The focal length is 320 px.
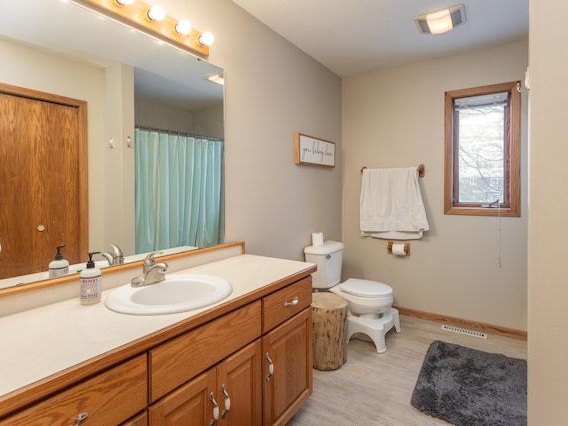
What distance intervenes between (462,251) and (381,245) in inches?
27.3

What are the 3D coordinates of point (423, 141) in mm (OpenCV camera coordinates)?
(1262, -646, 2920)

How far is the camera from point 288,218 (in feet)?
8.34

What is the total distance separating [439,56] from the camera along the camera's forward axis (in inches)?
110

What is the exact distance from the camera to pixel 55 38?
1.23m

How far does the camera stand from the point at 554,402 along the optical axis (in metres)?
1.02

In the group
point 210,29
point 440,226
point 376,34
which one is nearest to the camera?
point 210,29

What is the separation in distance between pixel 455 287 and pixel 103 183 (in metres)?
2.83

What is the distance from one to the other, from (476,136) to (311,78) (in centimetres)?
152

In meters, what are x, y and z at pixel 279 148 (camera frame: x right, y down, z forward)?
(-0.03, -0.48, 2.42)

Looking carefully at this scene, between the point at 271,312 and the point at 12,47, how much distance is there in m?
1.37

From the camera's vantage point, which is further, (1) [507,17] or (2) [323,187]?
(2) [323,187]

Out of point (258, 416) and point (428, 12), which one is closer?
point (258, 416)

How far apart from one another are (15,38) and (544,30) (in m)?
1.76

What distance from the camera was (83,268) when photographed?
51.0 inches

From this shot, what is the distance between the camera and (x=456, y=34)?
7.88 feet

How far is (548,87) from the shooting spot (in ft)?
3.34

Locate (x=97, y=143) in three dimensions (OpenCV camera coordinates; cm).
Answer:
(-78, -29, 135)

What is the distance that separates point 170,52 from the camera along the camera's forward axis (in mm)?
1660

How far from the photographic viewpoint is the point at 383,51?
2.70 metres

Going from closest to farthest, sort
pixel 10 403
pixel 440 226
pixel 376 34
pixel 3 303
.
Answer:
1. pixel 10 403
2. pixel 3 303
3. pixel 376 34
4. pixel 440 226

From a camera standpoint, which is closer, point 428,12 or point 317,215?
point 428,12

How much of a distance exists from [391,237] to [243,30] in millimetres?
2146
